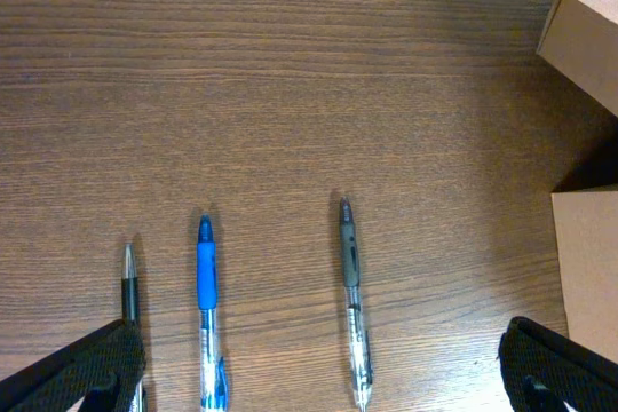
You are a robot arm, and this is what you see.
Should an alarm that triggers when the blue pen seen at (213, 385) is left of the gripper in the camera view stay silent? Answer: no
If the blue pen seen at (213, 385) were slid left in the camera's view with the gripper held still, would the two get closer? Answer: no
